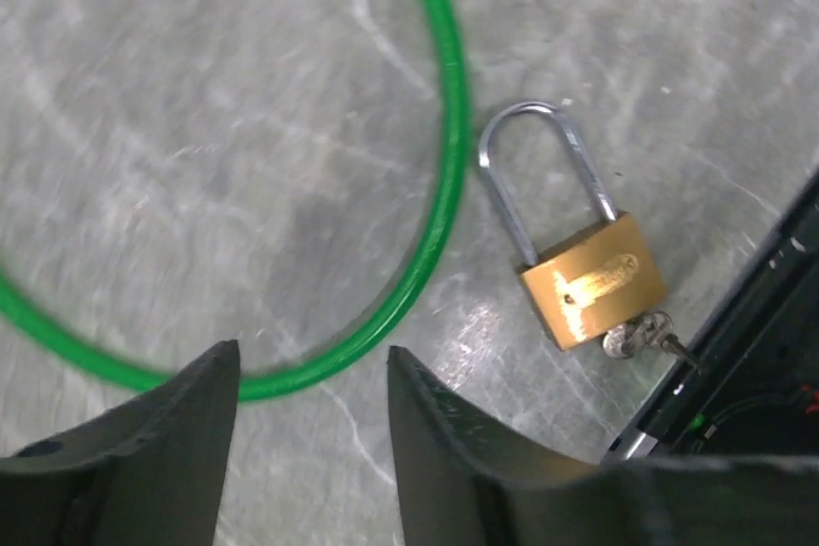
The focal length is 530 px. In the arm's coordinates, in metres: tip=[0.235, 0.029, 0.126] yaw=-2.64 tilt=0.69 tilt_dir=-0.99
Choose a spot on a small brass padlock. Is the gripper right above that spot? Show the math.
Small brass padlock: pixel (593, 280)
Where the gripper would land: (340, 284)
Offset right in the picture ≈ 0.118 m
Offset up in the picture ≈ 0.007 m
Picture right, in the arm's axes = (cos(yaw), sin(yaw)) = (cos(-2.64), sin(-2.64)) = (-0.877, -0.481)
Picture up, in the arm's axes = (-sin(yaw), cos(yaw)) = (0.481, -0.877)
Move = offset right * picture right + offset up * picture up = 0.118 * (-0.877, -0.481) + 0.007 * (0.481, -0.877) = (-0.100, -0.063) m
New position = tip + move = (0.235, 0.029) + (-0.100, -0.063) = (0.135, -0.034) m
Length of the move = sqrt((-0.100)^2 + (-0.063)^2) = 0.118 m
Lined up (within 0.02 m)? 0.118 >= 0.02, so no
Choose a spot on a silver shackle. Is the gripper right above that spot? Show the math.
Silver shackle: pixel (547, 110)
Where the gripper would land: (340, 284)
Offset right in the picture ≈ 0.095 m
Offset up in the picture ≈ 0.084 m
Picture right, in the arm's axes = (cos(yaw), sin(yaw)) = (cos(-2.64), sin(-2.64)) = (-0.877, -0.481)
Picture up, in the arm's axes = (-sin(yaw), cos(yaw)) = (0.481, -0.877)
Move = offset right * picture right + offset up * picture up = 0.095 * (-0.877, -0.481) + 0.084 * (0.481, -0.877) = (-0.043, -0.119) m
New position = tip + move = (0.235, 0.029) + (-0.043, -0.119) = (0.192, -0.090) m
Length of the move = sqrt((-0.043)^2 + (-0.119)^2) = 0.127 m
Lined up (within 0.02 m)? 0.127 >= 0.02, so no
